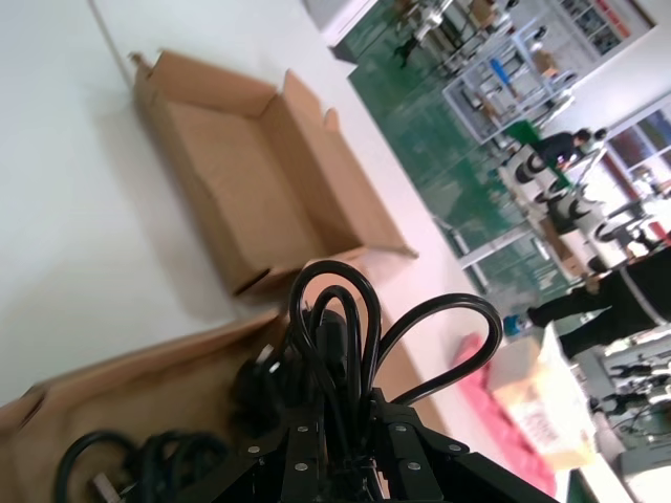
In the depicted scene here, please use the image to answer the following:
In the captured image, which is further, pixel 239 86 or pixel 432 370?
pixel 432 370

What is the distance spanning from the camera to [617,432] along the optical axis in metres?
2.10

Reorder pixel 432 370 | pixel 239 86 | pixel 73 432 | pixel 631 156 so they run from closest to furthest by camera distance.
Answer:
pixel 73 432, pixel 239 86, pixel 432 370, pixel 631 156

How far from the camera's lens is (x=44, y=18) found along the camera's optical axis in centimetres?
38.7

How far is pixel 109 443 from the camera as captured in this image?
0.24m

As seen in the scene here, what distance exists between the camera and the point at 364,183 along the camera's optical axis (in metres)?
0.70

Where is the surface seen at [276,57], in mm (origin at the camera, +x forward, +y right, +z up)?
(719, -108, 346)

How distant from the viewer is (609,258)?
1.67 metres

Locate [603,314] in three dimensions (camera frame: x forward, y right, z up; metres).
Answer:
(2.321, 1.517, -0.350)

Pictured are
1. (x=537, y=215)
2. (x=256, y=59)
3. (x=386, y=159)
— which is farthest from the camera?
(x=537, y=215)

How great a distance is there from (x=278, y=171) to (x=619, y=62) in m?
7.00

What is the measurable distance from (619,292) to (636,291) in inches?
3.52

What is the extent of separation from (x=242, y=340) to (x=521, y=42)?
23.229 feet

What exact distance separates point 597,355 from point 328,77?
2.49 meters

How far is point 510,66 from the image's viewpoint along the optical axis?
19.610 feet

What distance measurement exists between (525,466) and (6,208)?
25.40 inches

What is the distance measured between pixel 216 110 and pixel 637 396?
2.19 m

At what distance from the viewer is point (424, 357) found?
0.56 meters

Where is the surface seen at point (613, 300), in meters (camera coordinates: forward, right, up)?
(2.265, 1.539, -0.260)

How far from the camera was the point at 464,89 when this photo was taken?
6.26m

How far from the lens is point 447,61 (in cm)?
635.1

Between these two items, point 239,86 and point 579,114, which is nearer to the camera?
point 239,86

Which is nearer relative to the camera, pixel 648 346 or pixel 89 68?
pixel 89 68
